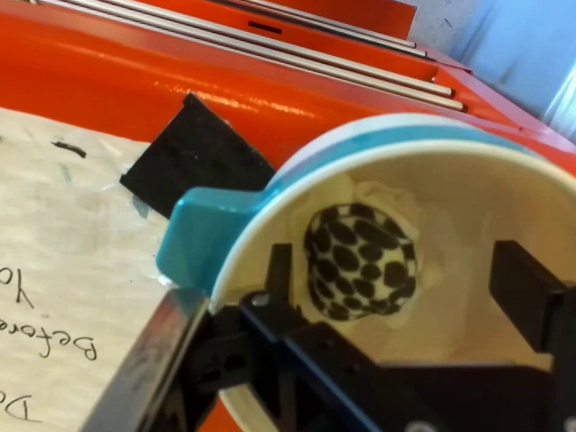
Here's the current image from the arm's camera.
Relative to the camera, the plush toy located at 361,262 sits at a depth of 6.2 in.
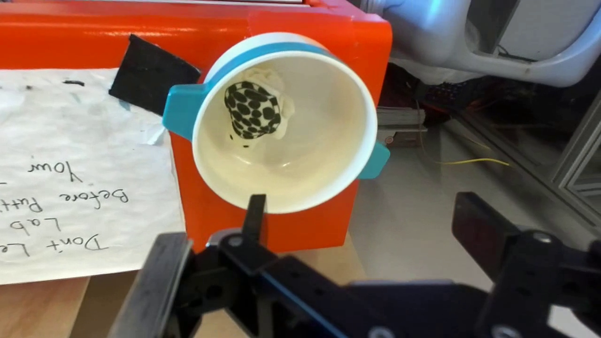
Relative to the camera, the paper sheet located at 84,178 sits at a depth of 11.1 in.
